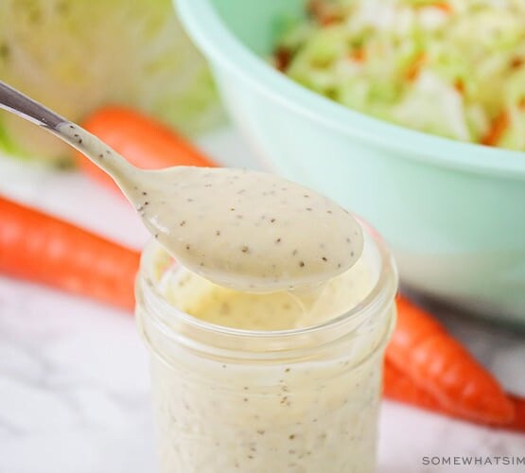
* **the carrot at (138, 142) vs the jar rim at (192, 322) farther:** carrot
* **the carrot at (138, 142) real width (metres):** 0.031
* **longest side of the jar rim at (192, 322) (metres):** 0.065
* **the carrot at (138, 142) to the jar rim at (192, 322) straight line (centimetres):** 22.1
